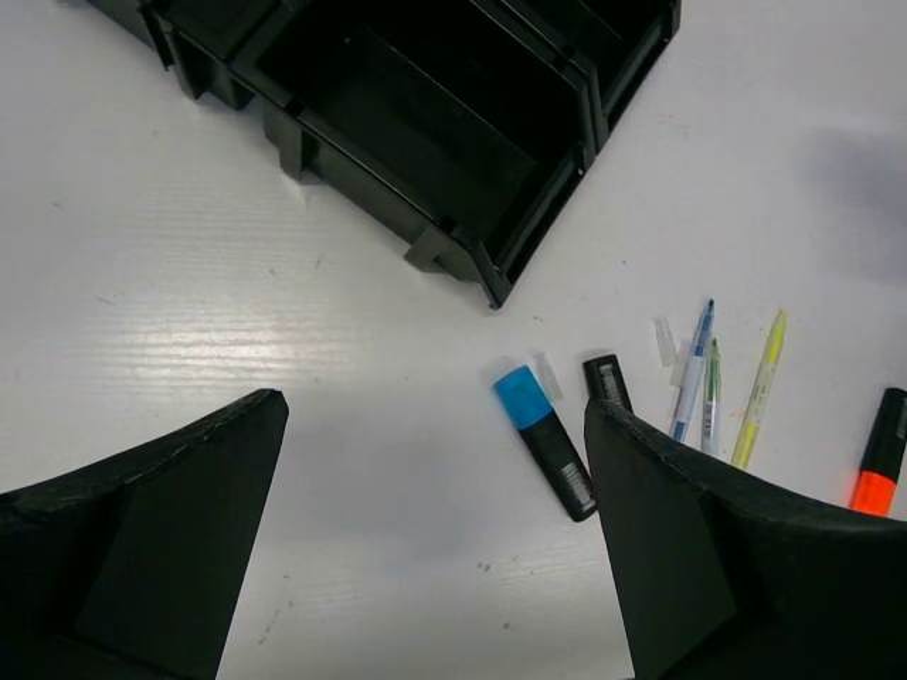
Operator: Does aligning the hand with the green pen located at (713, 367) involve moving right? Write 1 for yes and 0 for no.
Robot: 1
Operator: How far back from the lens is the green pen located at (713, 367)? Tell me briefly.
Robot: Looks like 39.8 cm.
